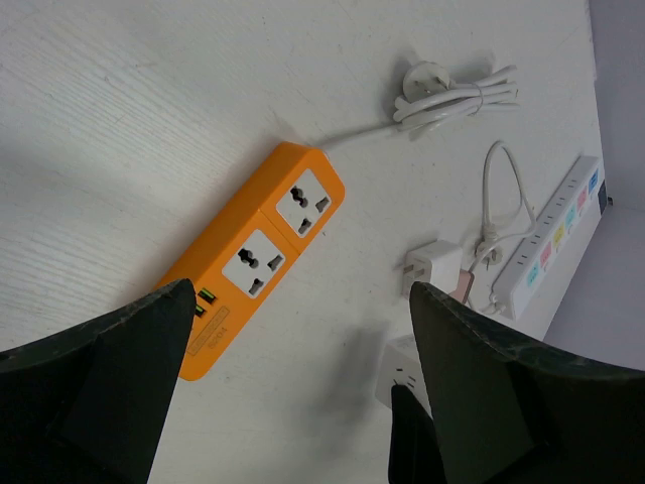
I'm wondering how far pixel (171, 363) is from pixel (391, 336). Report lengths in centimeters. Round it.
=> 33cm.
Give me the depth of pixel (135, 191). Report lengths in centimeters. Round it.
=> 21cm.
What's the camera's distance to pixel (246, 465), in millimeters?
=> 337mm.
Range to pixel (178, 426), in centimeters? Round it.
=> 28cm.
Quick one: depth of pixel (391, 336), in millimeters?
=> 430mm.
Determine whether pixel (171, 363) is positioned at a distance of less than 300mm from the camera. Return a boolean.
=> True
